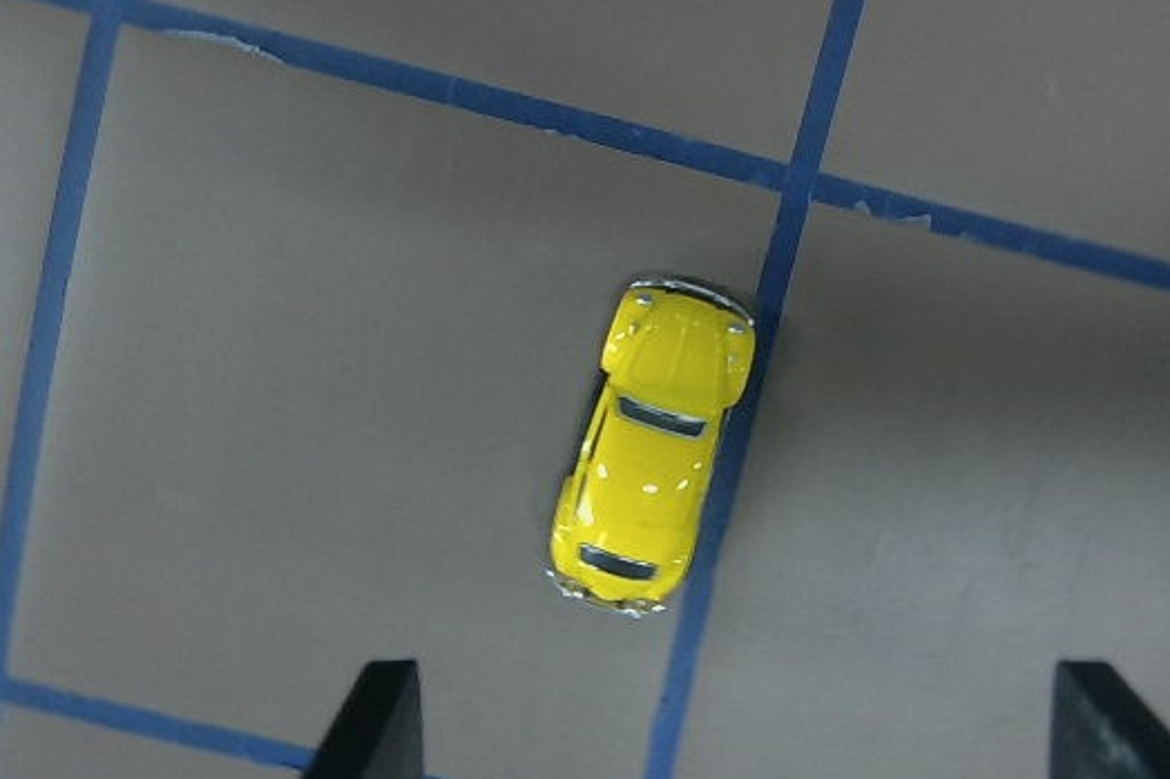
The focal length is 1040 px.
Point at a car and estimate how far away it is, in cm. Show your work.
Location: (679, 344)
Opposite edges: (600, 605), (700, 281)
Span in pixels = sqrt((700 - 600)^2 + (605 - 281)^2) = 339 px
Physical span ≈ 11.1 cm
Depth = focal length * physical span / span in pixels = 1040 * 11.1 / 339 = 34.1 cm
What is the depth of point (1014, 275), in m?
0.34
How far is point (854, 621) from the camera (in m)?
0.36
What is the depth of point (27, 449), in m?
0.35
